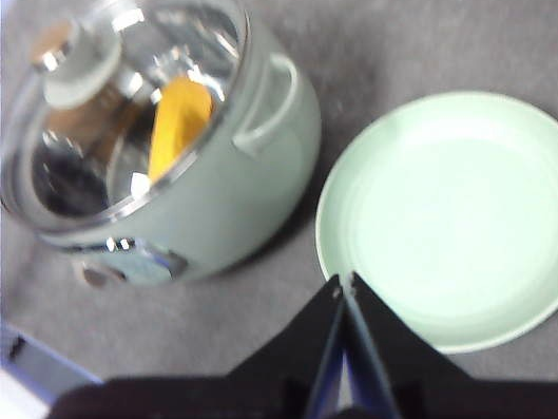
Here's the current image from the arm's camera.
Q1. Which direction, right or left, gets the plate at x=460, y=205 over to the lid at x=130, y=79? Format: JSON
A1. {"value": "left"}

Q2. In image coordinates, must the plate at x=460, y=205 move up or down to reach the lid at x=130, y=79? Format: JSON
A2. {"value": "up"}

